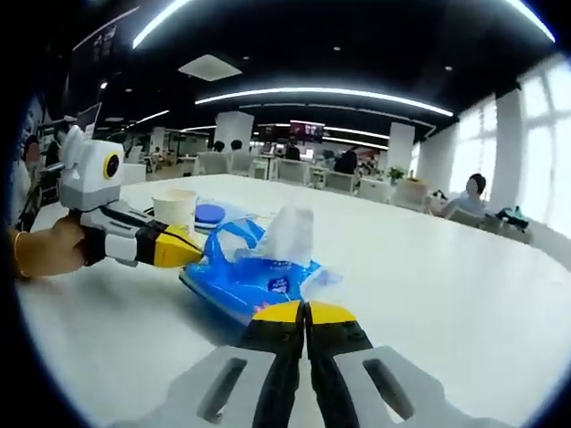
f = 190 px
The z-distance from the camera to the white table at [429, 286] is 0.21 m.
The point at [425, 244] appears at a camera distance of 0.38 m.
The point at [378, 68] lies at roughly 2.33 m from the camera.
